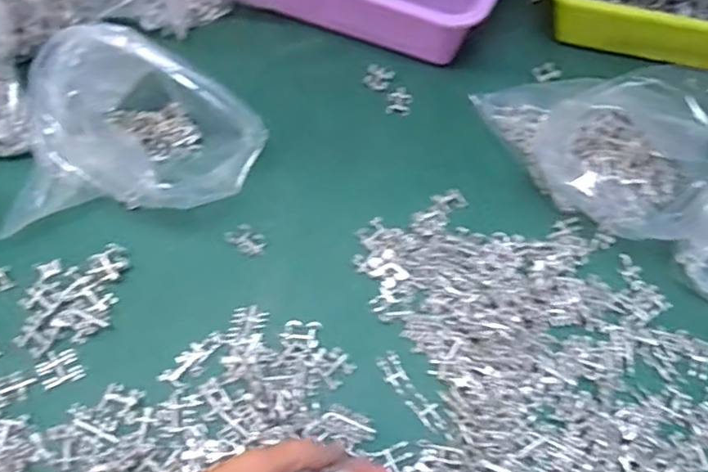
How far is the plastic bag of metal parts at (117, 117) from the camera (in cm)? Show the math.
Endpoints: (28, 129), (267, 129)
Real size ~ 19.3 cm
Size in pixels = 267 - 28 = 239 px
Focal length ~ 610 px
Depth = focal length * real size / size in pixels = 610 * 19.3 / 239 = 49.3 cm
